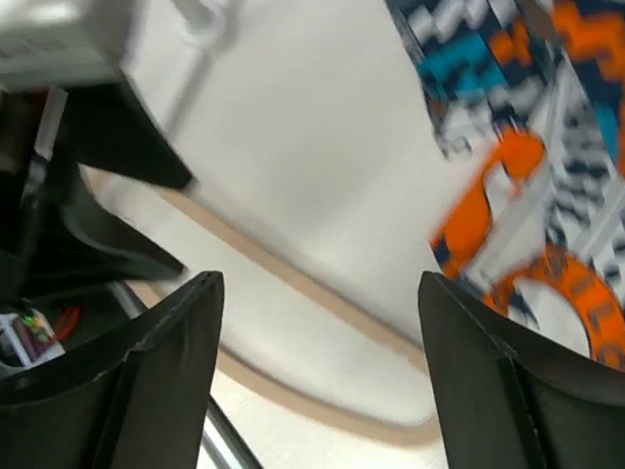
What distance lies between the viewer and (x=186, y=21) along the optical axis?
56.0 cm

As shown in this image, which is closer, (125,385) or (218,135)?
(125,385)

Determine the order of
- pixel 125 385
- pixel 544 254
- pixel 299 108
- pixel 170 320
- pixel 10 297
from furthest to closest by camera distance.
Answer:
pixel 299 108, pixel 544 254, pixel 10 297, pixel 170 320, pixel 125 385

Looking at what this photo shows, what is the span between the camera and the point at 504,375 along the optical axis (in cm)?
8.2

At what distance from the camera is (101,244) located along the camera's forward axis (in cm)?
22.2

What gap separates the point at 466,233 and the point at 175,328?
0.376m

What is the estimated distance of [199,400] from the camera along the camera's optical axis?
125mm

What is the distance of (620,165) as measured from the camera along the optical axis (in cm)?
24.5

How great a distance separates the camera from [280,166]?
0.522m

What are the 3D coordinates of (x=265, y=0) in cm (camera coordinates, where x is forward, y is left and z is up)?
(57.4, 5.1, 25.6)

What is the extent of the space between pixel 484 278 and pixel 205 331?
0.350 metres

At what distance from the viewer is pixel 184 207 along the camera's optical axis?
0.540 metres

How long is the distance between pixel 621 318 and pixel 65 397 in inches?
14.43

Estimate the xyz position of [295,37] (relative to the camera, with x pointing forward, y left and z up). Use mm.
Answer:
(553, 18, 207)

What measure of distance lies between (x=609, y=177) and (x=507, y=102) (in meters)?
0.122

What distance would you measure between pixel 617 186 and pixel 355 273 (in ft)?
0.720

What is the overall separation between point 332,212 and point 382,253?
0.202 ft

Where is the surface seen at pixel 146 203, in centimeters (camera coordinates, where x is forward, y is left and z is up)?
(55.3, 17.2, 3.3)

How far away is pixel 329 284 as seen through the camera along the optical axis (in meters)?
0.481

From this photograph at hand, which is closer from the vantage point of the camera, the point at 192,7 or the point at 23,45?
the point at 23,45

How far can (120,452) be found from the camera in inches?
3.13

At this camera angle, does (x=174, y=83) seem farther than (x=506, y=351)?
Yes

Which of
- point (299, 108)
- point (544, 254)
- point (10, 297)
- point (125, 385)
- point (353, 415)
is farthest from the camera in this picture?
point (299, 108)
